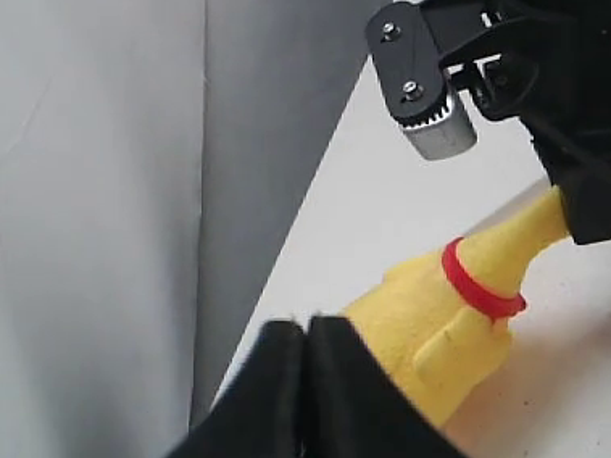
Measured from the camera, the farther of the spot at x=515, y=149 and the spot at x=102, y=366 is the spot at x=102, y=366.
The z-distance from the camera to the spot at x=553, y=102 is 31.4 cm.
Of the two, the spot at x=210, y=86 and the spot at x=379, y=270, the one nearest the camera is the spot at x=379, y=270.
